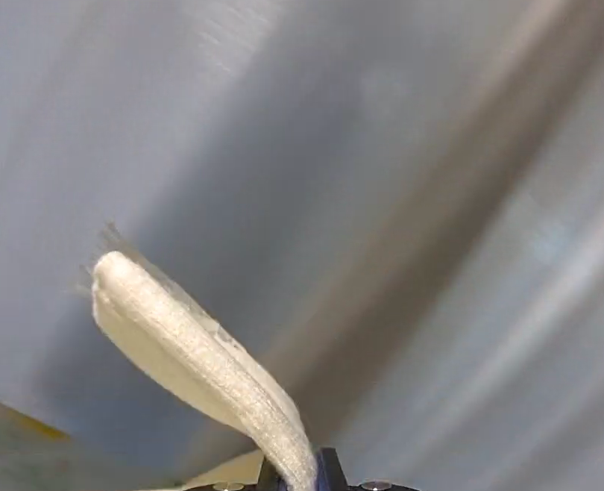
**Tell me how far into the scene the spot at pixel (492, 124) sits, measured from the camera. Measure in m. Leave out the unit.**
0.359

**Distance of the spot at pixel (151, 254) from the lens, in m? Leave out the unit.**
0.367

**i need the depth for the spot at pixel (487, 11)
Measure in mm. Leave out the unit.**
345

